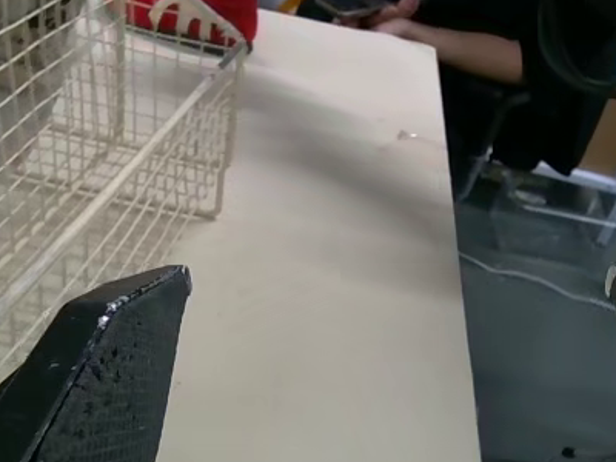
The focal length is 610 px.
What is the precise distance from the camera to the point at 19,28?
0.244 m

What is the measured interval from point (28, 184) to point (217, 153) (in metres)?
0.105

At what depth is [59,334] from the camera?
71 mm

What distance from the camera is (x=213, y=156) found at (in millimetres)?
364

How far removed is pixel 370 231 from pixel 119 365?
307 mm

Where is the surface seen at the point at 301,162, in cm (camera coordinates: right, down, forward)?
(-0.5, -4.7, 42.0)

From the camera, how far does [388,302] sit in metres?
0.324

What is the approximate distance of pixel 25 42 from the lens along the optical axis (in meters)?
0.253

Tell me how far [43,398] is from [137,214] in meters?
0.260

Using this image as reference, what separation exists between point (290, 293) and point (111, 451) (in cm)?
24.5

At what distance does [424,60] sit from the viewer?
0.646m

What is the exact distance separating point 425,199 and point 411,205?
0.015 metres

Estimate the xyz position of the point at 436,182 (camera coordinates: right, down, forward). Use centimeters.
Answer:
(9.3, -3.5, 43.6)

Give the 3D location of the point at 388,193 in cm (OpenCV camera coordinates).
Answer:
(5.5, -2.6, 41.1)

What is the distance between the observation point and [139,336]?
80 mm

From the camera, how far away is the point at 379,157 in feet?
1.454

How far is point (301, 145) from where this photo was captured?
1.423 feet

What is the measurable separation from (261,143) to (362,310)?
0.162 meters
